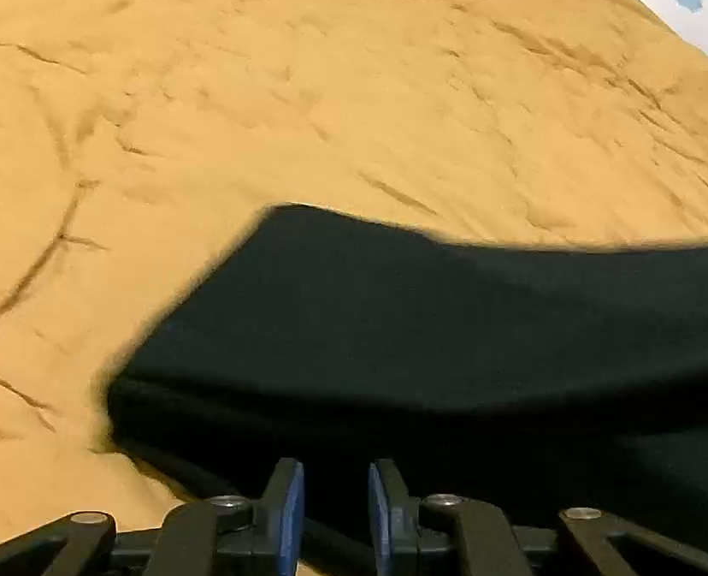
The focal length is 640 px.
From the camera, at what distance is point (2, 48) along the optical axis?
1.521 feet

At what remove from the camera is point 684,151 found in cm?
92.9

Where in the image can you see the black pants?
(511,341)

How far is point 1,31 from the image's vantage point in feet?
1.582

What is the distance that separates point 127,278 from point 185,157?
137 millimetres

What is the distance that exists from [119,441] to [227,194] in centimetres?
21.6

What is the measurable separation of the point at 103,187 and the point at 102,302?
0.108 m

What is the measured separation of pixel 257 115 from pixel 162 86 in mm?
88

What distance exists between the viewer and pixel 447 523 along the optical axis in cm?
10.1

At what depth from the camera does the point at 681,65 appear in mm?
1179

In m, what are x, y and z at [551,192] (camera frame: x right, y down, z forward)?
(0.193, -0.094, 0.597)

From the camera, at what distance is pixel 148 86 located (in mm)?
501

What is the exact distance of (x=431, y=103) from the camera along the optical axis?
2.271 ft

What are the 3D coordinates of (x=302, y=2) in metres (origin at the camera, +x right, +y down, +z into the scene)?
(-0.073, -0.418, 0.864)

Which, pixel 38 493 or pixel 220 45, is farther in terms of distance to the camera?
pixel 220 45

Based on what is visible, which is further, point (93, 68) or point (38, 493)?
point (93, 68)

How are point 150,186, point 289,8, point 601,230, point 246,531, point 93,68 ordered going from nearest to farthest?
1. point 246,531
2. point 150,186
3. point 93,68
4. point 601,230
5. point 289,8

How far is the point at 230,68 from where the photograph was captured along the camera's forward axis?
58.7 centimetres
